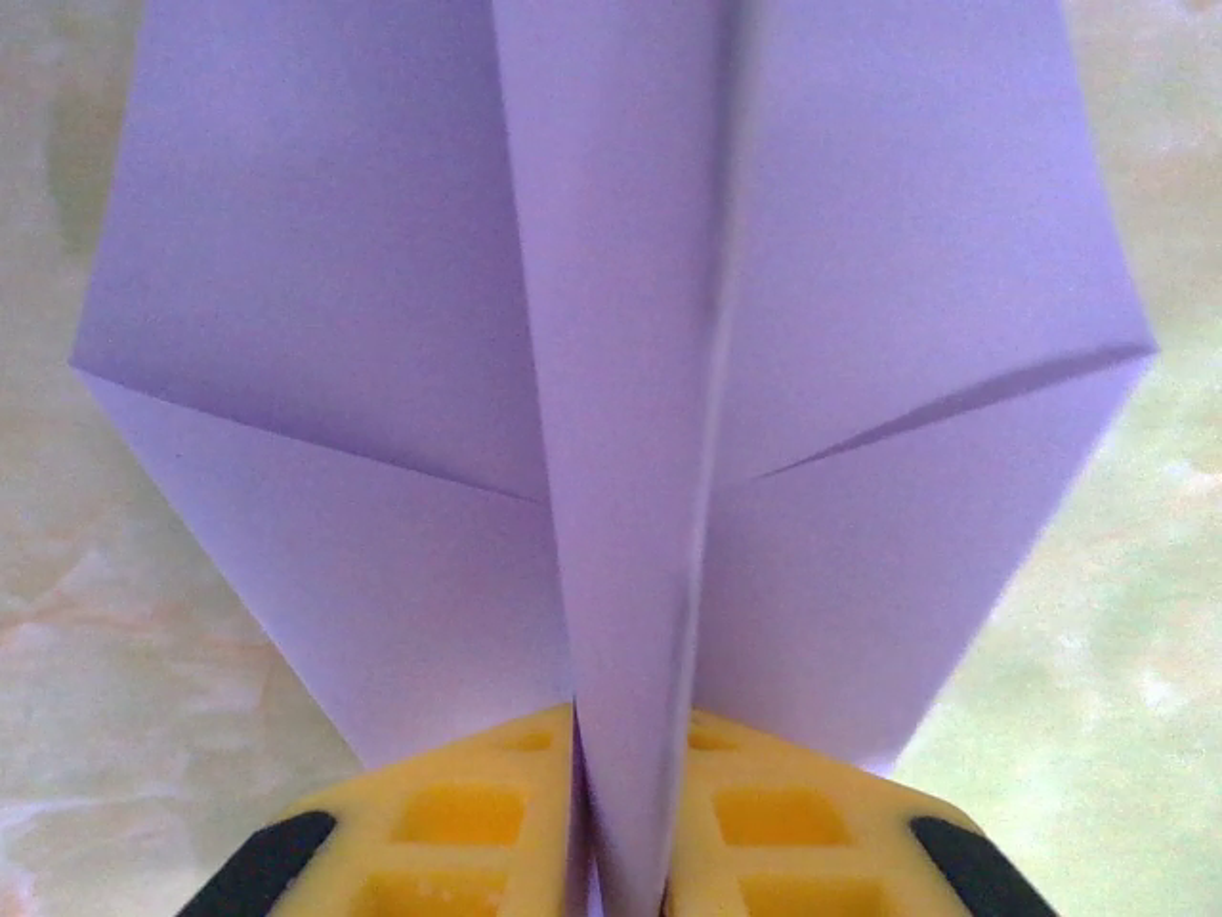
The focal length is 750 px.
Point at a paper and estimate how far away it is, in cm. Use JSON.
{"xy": [863, 339], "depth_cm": 7.9}
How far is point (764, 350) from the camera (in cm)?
7.9
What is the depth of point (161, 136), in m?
0.071
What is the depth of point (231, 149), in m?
0.072
